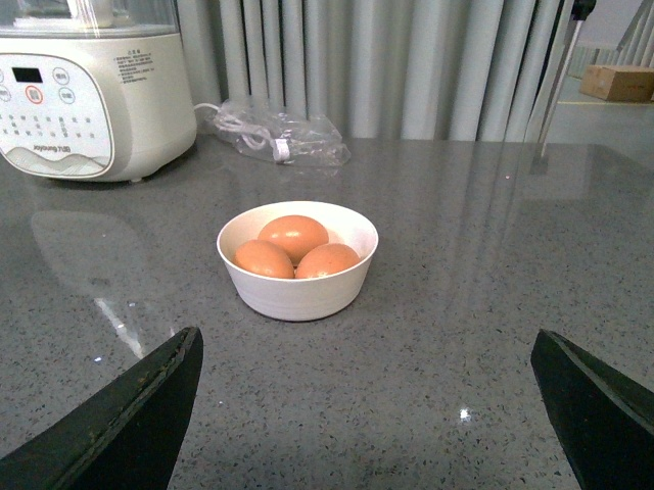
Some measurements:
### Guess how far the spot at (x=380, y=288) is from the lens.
32.9 centimetres

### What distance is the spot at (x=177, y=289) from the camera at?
32.7 centimetres

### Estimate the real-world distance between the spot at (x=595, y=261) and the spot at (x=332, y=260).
25.4 centimetres

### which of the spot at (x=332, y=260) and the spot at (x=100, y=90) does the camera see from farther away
the spot at (x=100, y=90)

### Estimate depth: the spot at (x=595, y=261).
36.6 centimetres

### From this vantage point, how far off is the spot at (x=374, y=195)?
49.9 centimetres

